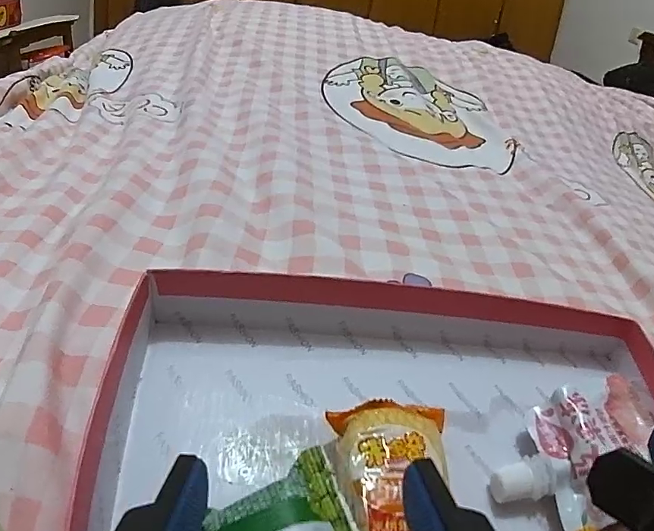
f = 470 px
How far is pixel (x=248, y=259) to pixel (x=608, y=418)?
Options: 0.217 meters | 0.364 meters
0.217 meters
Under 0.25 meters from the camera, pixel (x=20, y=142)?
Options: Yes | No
No
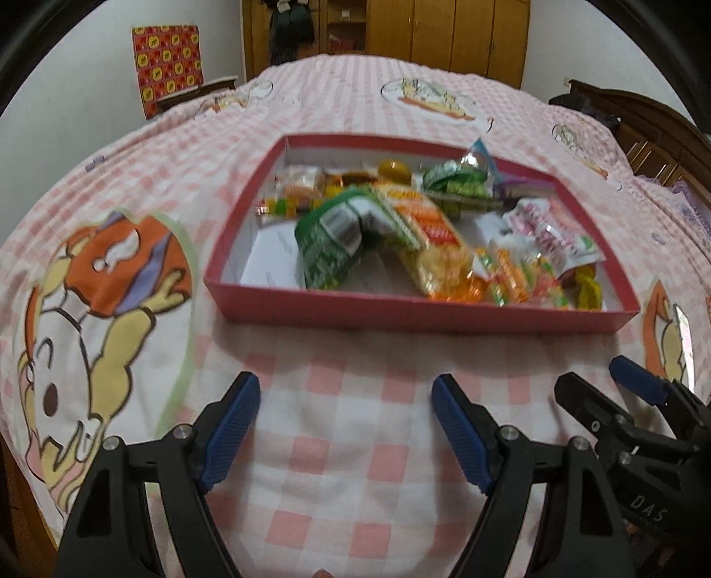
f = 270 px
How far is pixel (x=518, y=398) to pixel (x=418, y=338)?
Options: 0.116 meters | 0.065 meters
0.065 meters
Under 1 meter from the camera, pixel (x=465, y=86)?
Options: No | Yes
Yes
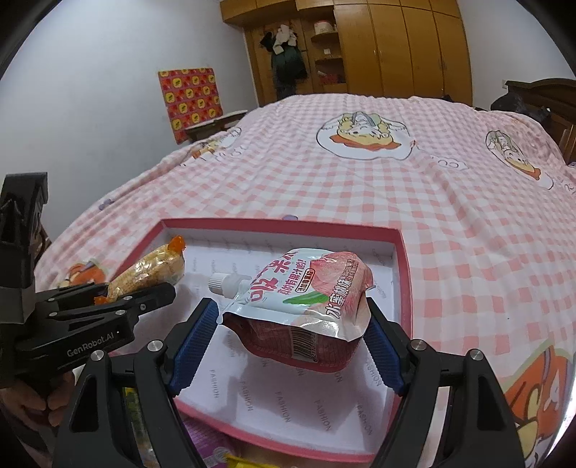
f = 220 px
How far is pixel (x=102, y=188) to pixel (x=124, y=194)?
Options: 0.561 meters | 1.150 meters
1.150 meters
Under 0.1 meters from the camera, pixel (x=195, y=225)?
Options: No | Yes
No
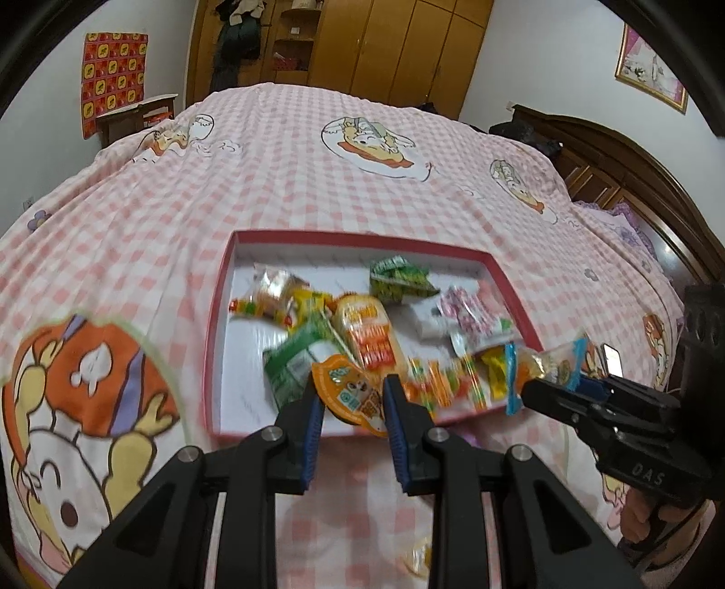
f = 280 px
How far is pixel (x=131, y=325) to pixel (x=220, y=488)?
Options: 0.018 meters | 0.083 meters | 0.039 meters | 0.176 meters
0.176 meters
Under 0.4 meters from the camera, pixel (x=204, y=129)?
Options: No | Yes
No
